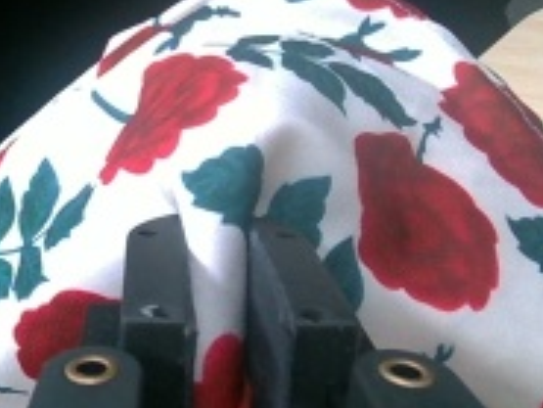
Give me the range from the camera to the spot at (92, 4).
87.1 cm

Between the spot at (526, 74) and the spot at (101, 30), how much farther out is the latter?
40.4 cm

If I'm looking through this camera, how far away is the spot at (83, 36)?
88.2 cm

Is the gap between the camera and the spot at (54, 42) smaller than 50 cm? True or false?
false

If you stretched a string from the spot at (54, 42) straight to the spot at (92, 4), how long would it be?
7.6 cm

